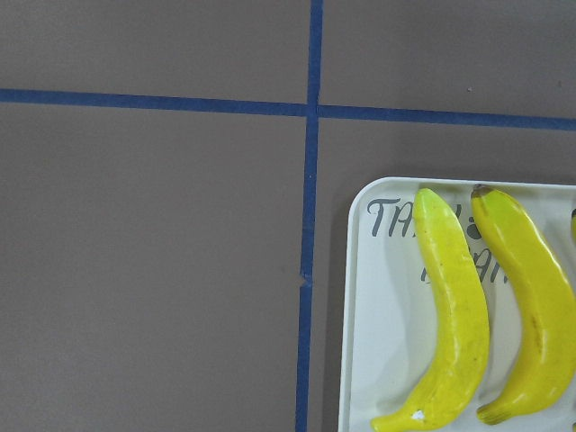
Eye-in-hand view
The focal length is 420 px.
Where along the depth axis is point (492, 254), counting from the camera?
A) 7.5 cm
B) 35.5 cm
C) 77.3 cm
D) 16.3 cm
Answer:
B
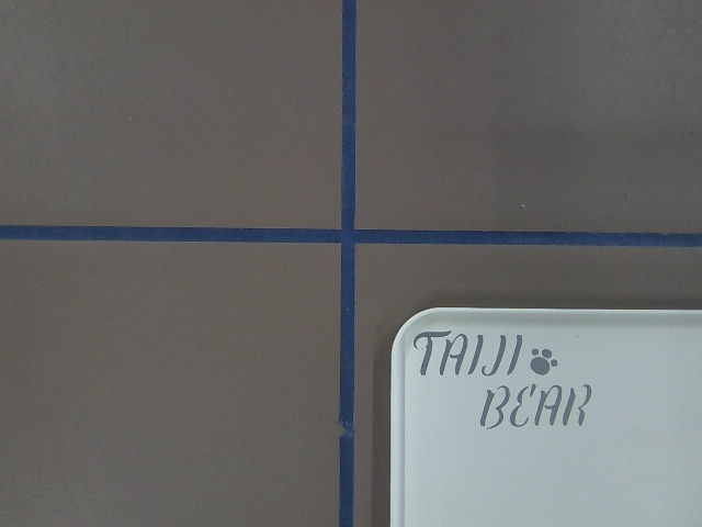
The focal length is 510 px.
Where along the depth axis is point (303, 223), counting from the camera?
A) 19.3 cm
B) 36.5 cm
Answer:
B
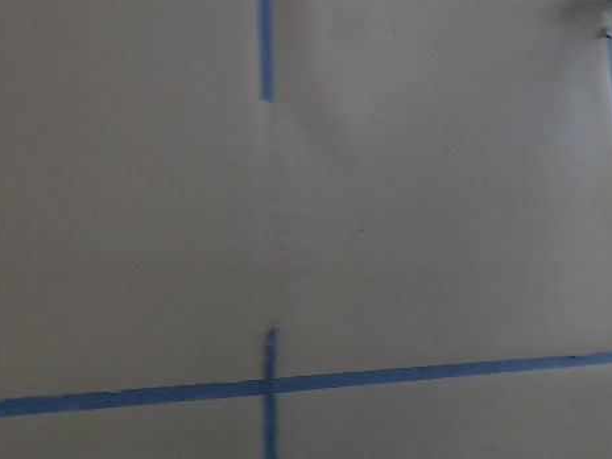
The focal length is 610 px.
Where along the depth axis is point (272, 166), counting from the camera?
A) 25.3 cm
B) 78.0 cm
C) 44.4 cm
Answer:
C
